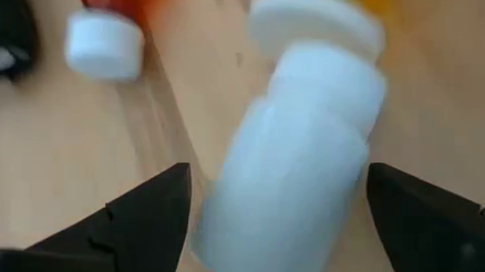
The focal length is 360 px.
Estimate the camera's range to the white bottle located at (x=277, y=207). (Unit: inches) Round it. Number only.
4
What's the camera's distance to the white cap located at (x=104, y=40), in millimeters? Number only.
141
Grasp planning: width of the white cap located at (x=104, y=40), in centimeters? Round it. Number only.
3
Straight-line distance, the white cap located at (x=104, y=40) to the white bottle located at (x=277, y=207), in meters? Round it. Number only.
0.10
